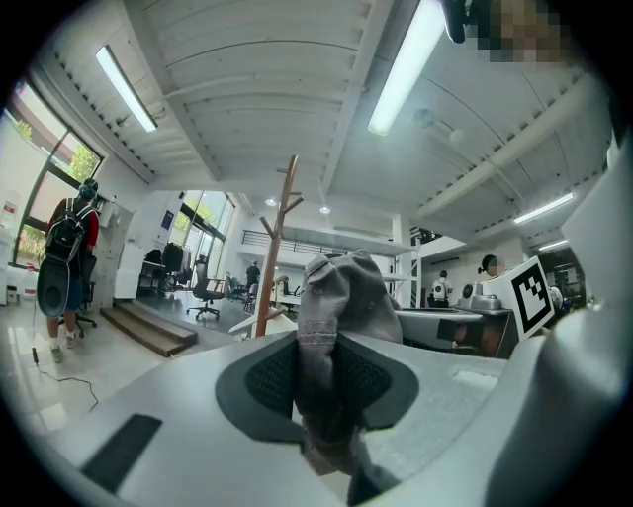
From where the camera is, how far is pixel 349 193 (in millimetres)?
2533

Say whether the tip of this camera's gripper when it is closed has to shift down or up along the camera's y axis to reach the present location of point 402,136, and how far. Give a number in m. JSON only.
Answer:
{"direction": "up", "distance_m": 1.430}

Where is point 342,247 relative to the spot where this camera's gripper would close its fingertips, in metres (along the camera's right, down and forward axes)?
(0.395, -0.164, 2.169)

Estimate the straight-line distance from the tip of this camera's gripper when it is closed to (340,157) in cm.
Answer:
225.6

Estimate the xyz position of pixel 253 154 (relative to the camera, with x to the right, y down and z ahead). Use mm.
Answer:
(-937, -1483, 1897)

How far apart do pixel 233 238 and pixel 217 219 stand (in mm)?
1573

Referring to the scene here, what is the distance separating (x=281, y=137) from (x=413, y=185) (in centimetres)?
213.1

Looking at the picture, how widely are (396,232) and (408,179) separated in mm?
977

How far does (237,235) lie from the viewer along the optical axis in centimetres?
748.9

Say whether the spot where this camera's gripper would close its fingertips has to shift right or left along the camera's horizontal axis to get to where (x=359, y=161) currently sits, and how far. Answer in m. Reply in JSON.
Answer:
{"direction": "right", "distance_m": 0.597}

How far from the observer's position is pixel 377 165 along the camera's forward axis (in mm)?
1875

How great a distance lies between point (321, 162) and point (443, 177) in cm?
187.6

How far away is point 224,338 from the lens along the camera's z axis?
1885mm

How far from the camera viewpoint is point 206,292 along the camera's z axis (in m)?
2.49

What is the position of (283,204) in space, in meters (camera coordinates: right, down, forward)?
(-0.129, -0.194, 0.559)

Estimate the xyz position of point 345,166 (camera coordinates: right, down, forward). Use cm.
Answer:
(42.9, -129.0, 200.3)

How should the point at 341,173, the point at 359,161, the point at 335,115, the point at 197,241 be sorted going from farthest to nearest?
the point at 197,241
the point at 341,173
the point at 359,161
the point at 335,115

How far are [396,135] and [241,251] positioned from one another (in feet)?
27.06

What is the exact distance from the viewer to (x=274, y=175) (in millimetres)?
2336

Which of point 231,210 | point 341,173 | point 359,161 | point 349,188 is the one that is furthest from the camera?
point 231,210

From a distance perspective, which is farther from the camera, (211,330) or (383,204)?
(383,204)

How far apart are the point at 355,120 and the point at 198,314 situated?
379.6 centimetres

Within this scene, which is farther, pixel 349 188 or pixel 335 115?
pixel 349 188

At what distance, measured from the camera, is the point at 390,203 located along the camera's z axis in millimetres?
2575

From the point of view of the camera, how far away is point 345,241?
2.00 m

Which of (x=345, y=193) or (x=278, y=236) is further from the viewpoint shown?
(x=345, y=193)

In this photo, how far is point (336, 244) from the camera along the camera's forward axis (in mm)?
2162
